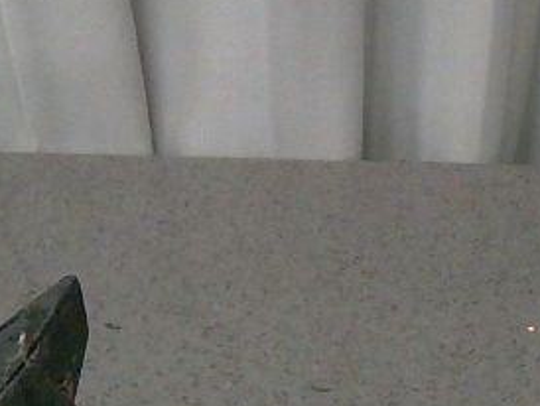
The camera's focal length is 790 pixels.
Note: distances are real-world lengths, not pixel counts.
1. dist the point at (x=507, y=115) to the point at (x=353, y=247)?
Straight line: 7.3 in.
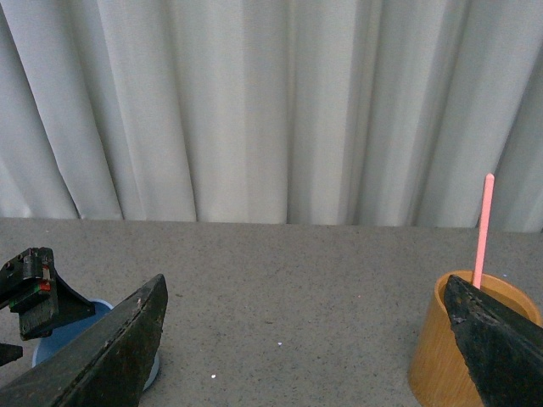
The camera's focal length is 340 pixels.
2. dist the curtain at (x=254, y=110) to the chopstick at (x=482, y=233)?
Straight line: 13.8 in.
